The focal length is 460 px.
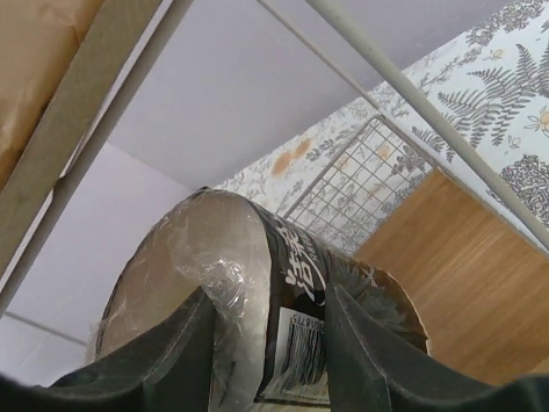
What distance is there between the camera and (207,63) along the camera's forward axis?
0.584 meters

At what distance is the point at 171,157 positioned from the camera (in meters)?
0.771

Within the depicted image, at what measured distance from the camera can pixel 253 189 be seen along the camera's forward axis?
0.645m

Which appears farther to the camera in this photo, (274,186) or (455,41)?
(274,186)

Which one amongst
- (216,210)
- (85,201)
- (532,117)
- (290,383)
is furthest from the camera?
(85,201)

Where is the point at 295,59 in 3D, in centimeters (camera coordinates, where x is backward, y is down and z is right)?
(-54.7, -17.1, 2.4)

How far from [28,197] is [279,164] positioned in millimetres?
517

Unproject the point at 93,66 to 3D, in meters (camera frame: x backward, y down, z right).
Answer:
(-0.099, -0.029, -0.039)

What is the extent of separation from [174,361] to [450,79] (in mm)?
409

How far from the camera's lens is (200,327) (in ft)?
0.344

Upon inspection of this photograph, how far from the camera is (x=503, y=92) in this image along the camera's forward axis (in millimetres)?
359

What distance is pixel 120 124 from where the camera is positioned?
2.393 ft

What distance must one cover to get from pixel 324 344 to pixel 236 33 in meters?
0.473

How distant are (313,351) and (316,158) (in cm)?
42.5

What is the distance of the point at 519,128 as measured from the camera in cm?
32.9

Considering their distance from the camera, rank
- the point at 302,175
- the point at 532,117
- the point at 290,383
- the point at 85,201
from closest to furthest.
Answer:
the point at 290,383 < the point at 532,117 < the point at 302,175 < the point at 85,201

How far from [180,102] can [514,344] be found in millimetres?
540

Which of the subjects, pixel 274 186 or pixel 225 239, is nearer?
pixel 225 239

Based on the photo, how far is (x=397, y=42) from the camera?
49.2 centimetres

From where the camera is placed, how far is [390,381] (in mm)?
71

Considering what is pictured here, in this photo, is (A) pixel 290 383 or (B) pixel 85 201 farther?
(B) pixel 85 201

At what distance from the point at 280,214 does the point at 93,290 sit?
0.331m

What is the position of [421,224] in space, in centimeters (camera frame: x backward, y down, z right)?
(-33.7, 1.4, 10.9)
